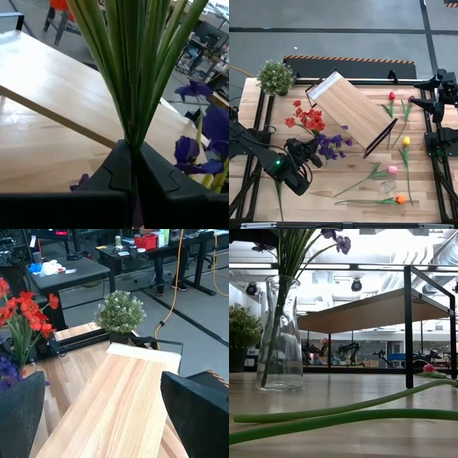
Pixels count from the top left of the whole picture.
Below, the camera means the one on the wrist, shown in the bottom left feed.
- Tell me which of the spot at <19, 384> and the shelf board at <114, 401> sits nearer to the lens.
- The spot at <19, 384>
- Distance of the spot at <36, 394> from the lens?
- ~0.087m
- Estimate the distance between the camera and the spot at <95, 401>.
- ~0.450m
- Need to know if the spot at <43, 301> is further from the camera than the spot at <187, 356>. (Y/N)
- N
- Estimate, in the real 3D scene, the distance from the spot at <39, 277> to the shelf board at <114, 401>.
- ~1.067m
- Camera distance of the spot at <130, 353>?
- ~0.578m
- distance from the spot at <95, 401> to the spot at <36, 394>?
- ~0.378m
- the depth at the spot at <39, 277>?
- ~1.240m
